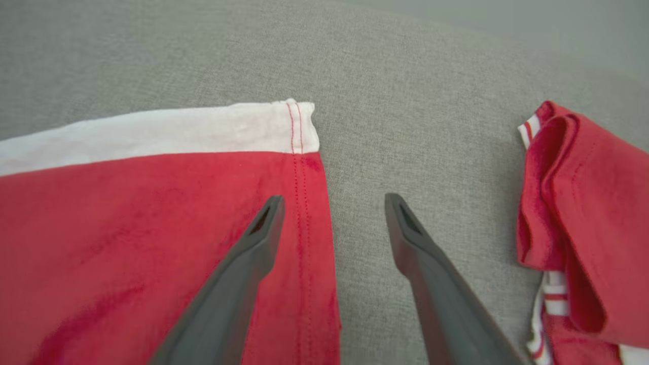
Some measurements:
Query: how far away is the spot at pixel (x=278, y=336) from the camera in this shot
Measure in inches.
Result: 4.6 in
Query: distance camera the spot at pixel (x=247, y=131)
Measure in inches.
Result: 5.7 in
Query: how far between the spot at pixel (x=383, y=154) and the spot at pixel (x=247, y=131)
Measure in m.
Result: 0.087 m
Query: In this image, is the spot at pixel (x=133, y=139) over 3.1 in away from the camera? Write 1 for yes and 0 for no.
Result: 1
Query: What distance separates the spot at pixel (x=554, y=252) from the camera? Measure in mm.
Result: 131 mm
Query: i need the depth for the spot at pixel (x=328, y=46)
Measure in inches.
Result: 8.0 in
